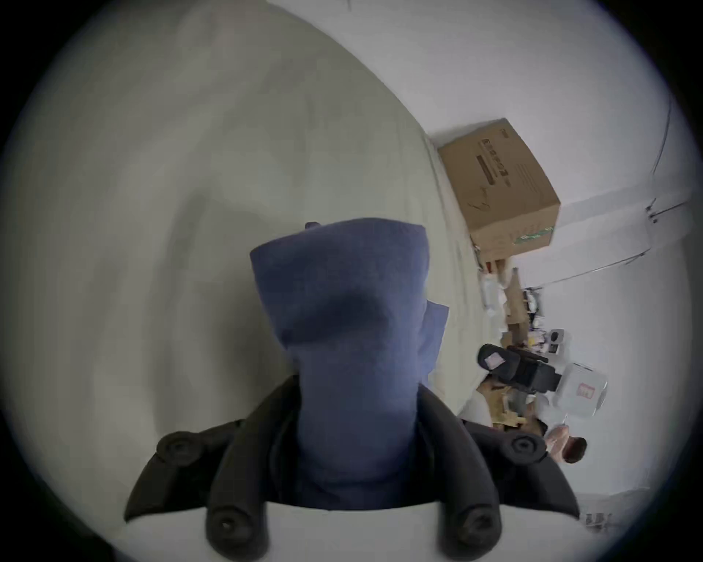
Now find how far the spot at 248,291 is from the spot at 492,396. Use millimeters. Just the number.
1531

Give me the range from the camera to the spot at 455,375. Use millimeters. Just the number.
336

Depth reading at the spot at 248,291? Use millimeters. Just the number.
116

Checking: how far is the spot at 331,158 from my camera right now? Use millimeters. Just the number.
203

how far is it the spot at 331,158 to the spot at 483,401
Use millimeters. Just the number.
638

